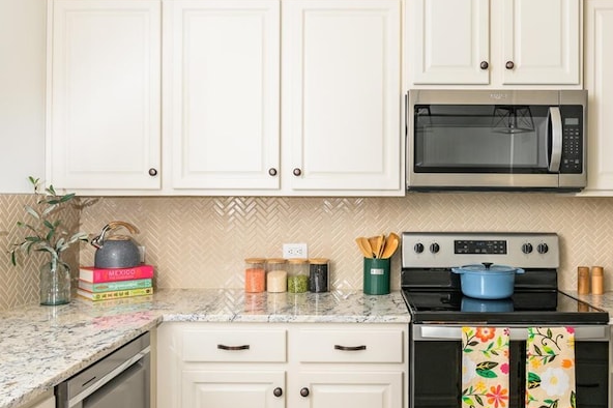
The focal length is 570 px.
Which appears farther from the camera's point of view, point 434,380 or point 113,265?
point 113,265

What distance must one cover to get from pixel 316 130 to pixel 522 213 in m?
1.11

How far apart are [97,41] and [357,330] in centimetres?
165

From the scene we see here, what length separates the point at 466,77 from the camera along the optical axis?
2415 mm

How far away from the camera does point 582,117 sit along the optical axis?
93.3 inches

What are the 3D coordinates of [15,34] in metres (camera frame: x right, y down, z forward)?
(-1.18, -0.69, 2.31)

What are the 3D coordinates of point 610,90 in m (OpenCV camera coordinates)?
(1.28, -0.48, 2.44)

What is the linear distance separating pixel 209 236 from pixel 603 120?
1.84 metres

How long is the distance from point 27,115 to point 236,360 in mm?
1341

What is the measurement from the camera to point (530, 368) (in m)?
2.05

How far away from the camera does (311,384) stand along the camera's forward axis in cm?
219

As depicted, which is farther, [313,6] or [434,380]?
[313,6]

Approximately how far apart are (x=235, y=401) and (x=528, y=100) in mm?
1685

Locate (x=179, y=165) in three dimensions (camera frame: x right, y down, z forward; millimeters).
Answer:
(-548, -168, 2470)

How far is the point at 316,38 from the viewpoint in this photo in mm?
2460

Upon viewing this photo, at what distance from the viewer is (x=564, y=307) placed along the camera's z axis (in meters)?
2.29

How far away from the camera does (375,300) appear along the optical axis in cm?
249

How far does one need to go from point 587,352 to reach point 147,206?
6.62 ft

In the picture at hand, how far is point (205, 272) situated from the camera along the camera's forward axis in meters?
2.82

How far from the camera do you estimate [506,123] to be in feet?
7.90
